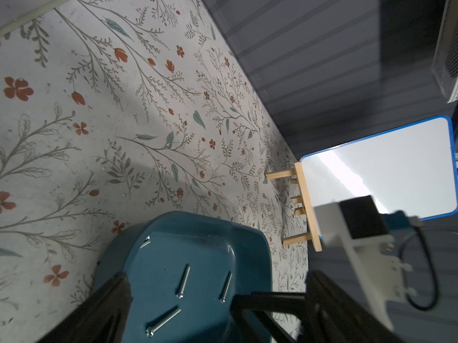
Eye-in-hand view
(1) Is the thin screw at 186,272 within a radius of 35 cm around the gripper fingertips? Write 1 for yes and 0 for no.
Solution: 1
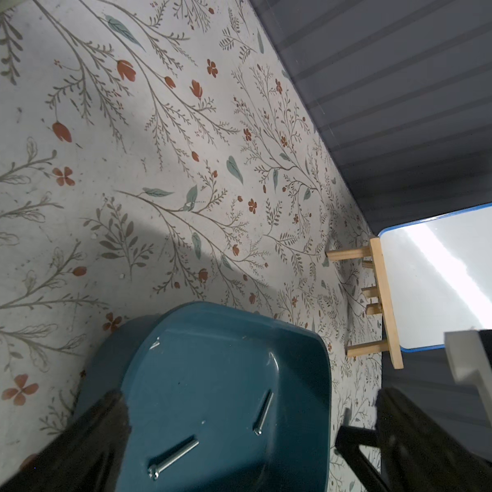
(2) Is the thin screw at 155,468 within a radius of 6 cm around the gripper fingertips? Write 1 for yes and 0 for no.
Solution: 0
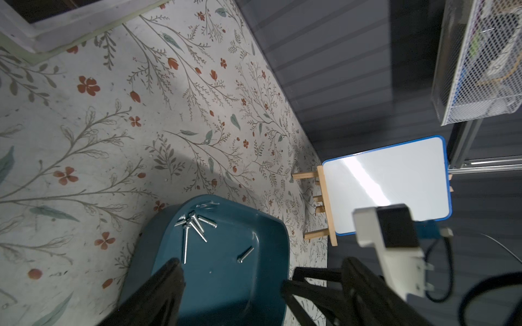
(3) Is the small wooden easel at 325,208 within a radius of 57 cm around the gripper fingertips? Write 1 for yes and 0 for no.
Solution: 1
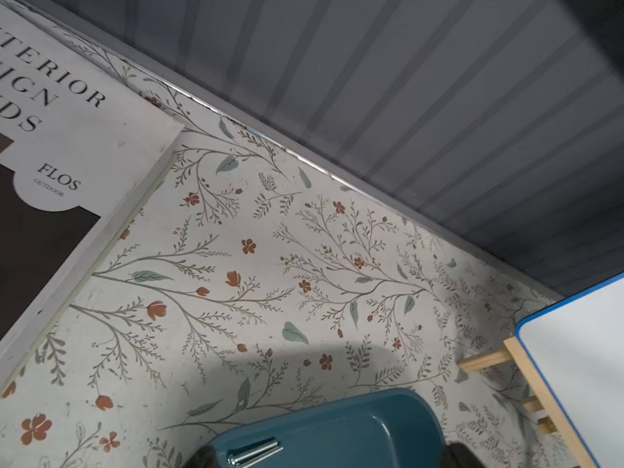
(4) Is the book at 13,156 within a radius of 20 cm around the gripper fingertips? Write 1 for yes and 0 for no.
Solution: 0
